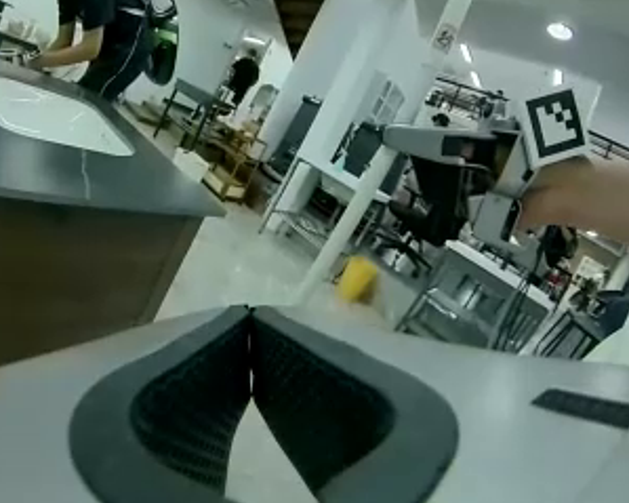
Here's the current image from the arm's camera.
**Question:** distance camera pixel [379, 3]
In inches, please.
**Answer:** Around 95.8 inches

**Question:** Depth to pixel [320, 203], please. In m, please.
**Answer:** Around 2.994 metres

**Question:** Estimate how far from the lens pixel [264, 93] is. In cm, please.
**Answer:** Around 417.2 centimetres

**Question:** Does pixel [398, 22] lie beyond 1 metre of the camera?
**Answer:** Yes

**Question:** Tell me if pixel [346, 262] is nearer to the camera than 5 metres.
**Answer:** Yes

